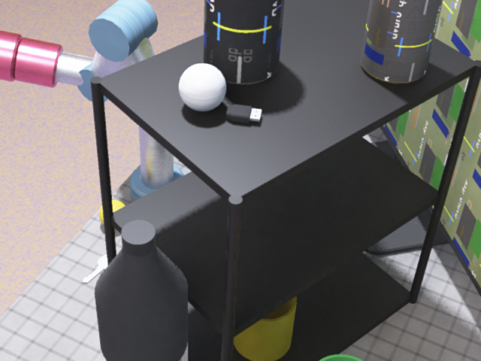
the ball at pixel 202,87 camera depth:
75 centimetres.
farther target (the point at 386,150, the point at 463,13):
The point at 386,150.
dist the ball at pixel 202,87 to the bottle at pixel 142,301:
20 centimetres.
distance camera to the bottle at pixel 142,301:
77 centimetres.
